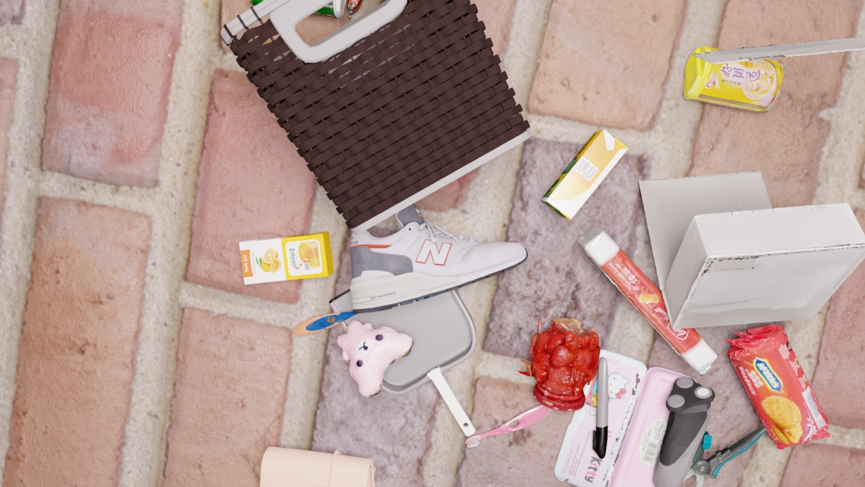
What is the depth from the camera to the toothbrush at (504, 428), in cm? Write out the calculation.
Edge pixels: (466, 446), (550, 408)
Actual size parallel to the image plane: about 13.0 cm
Size in pixels = sqrt((550 - 466)^2 + (446 - 408)^2) = 92 px
Focal length: about 620 px
Distance from the camera = focal length * actual size / size in pixels = 620 * 13.0 / 92 = 87.6 cm
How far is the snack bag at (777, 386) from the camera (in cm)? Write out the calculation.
Edge pixels: (749, 328), (806, 441)
Actual size parallel to the image plane: about 16.8 cm
Size in pixels = sqrt((806 - 749)^2 + (441 - 328)^2) = 127 px
Distance from the camera = focal length * actual size / size in pixels = 620 * 16.8 / 127 = 82.0 cm
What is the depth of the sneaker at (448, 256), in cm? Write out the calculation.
Edge pixels: (351, 301), (524, 247)
Actual size parallel to the image plane: about 23.6 cm
Size in pixels = sqrt((524 - 351)^2 + (301 - 247)^2) = 181 px
Distance from the camera = focal length * actual size / size in pixels = 620 * 23.6 / 181 = 80.8 cm
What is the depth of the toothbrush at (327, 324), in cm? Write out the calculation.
Edge pixels: (292, 330), (355, 315)
Actual size parallel to the image plane: about 9.0 cm
Size in pixels = sqrt((355 - 292)^2 + (330 - 315)^2) = 65 px
Distance from the camera = focal length * actual size / size in pixels = 620 * 9.0 / 65 = 85.8 cm
